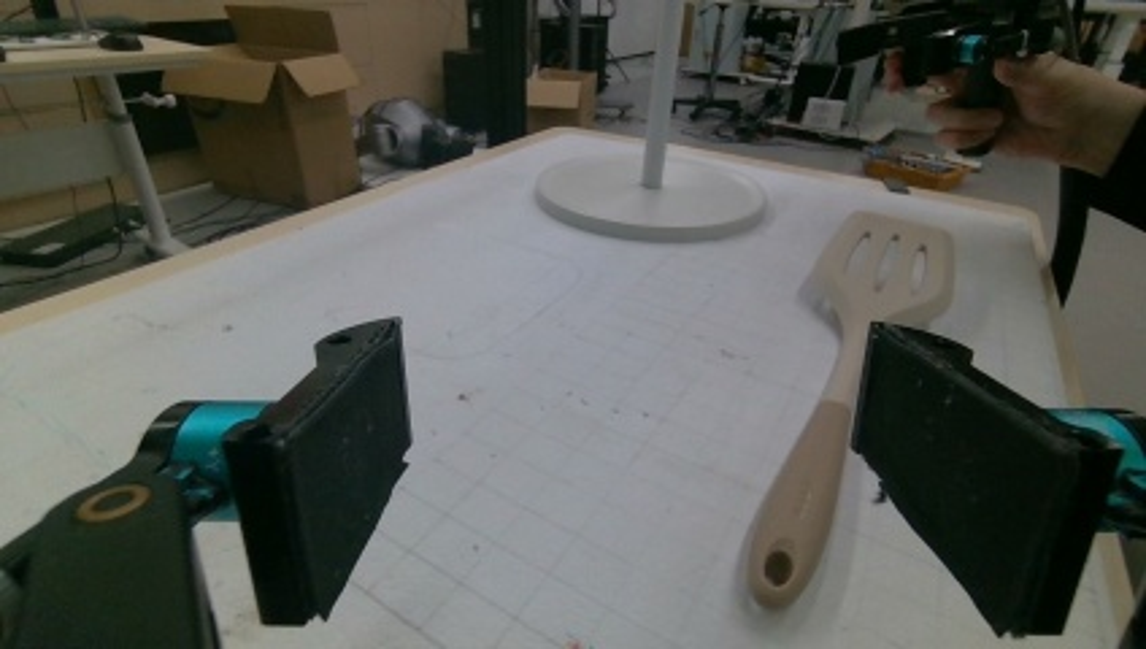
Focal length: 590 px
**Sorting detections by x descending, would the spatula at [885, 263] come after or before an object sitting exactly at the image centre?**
Before

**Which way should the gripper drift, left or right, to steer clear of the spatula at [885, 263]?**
Left

